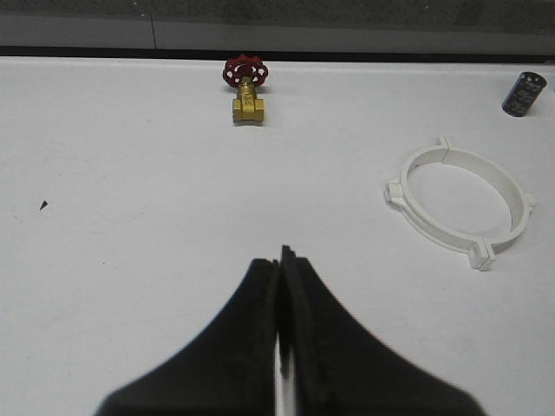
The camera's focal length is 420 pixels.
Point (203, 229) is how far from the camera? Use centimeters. Point (203, 229) appears at a camera distance of 37.8 centimeters.
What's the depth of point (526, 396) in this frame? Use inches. Looking through the camera, point (526, 396) is about 12.0 inches away.
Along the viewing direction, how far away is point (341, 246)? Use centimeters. Seen from the camera, point (341, 246) lies at a depth of 37.8 centimeters.
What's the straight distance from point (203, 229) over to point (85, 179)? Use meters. Between point (203, 229) and point (85, 179), the distance is 0.127 meters.
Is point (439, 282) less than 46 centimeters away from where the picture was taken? yes
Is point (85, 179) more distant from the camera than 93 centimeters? no
